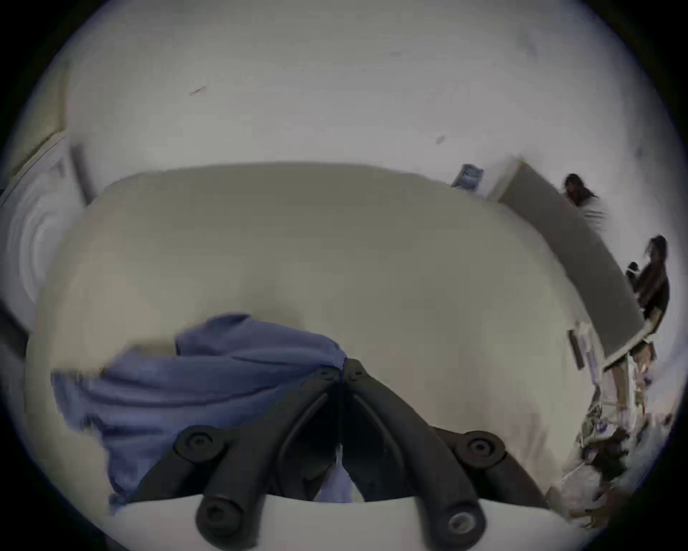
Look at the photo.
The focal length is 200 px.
the point at (178, 298) distance to camera (meters): 0.235
the point at (258, 184) distance to camera (meters): 0.479
the point at (405, 104) distance to camera (meters): 0.573
the point at (226, 250) distance to camera (meters): 0.313
